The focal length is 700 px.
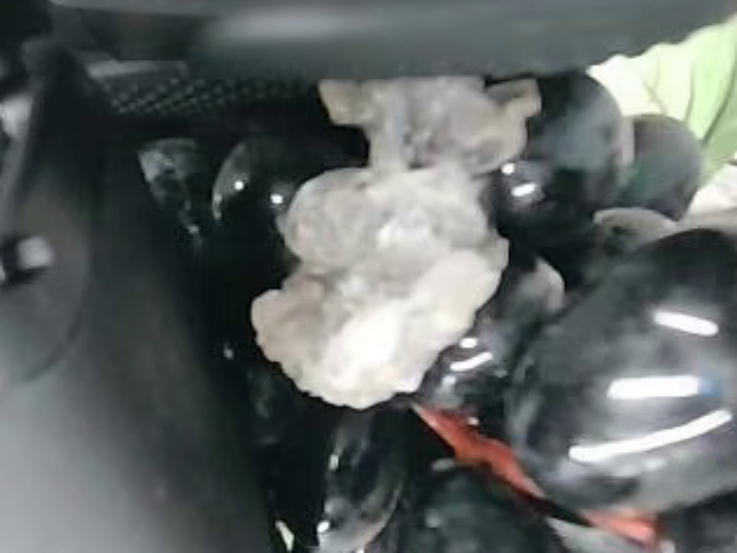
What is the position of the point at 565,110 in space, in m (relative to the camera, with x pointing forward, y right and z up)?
(0.086, 0.021, 0.018)

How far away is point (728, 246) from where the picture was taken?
7.9cm

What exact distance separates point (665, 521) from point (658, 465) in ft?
0.062

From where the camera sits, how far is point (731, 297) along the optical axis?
7.4 centimetres

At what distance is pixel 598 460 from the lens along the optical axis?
75mm

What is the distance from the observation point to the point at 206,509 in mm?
68

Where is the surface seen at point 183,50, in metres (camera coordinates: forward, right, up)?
(0.056, -0.015, 0.018)

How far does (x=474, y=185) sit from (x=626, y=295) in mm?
19

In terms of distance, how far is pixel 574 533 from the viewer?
0.087 metres

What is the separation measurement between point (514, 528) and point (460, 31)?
5.4 centimetres

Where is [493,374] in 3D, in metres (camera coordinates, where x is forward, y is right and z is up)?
(0.081, 0.013, -0.011)

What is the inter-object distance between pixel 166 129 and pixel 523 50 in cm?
4.2

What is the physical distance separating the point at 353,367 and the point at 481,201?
2.2 cm

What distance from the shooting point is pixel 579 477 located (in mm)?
77

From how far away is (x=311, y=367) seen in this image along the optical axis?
0.074 m

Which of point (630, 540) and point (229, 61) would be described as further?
point (630, 540)

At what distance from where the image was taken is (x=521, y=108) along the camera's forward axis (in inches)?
3.30

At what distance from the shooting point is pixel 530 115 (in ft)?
0.277

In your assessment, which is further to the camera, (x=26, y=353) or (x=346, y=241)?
(x=346, y=241)
